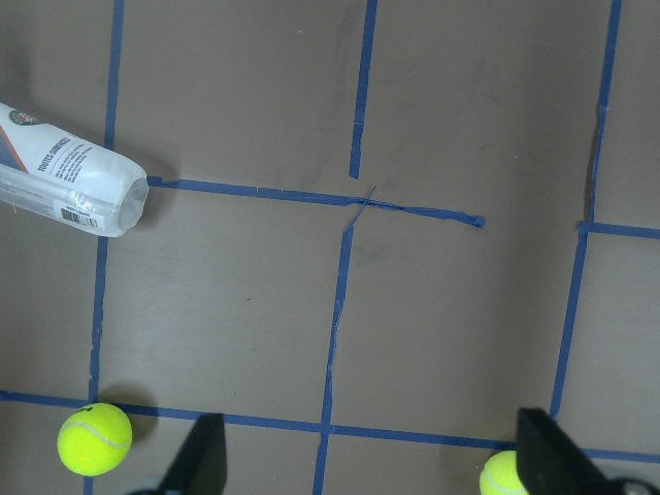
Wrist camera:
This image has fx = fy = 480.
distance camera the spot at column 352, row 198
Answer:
Approx. 47.6 cm.
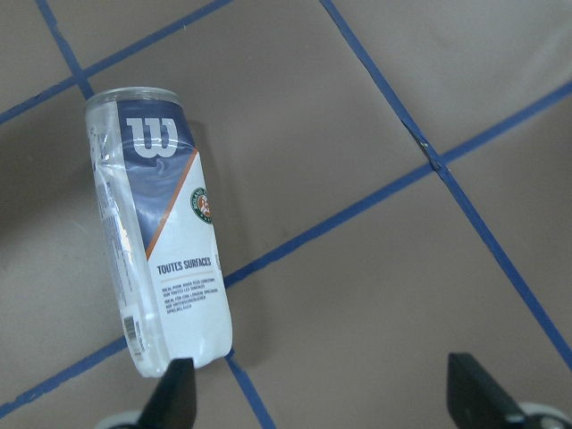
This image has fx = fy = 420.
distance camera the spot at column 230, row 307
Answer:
Approx. 34.9 cm.
